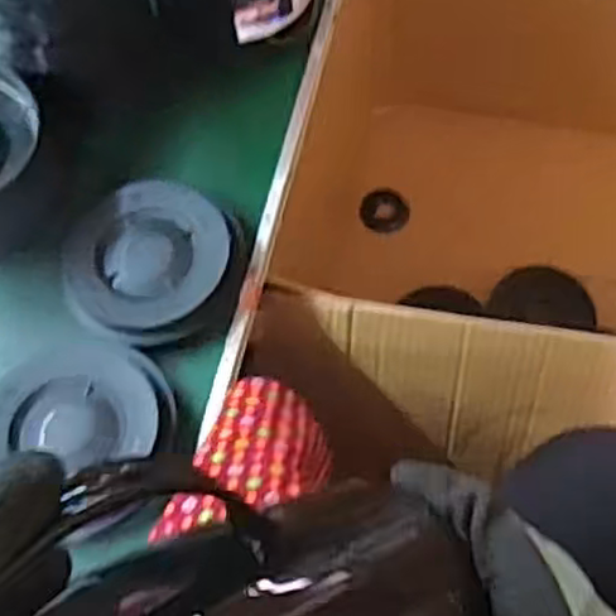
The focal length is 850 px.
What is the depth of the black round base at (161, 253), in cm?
58.0
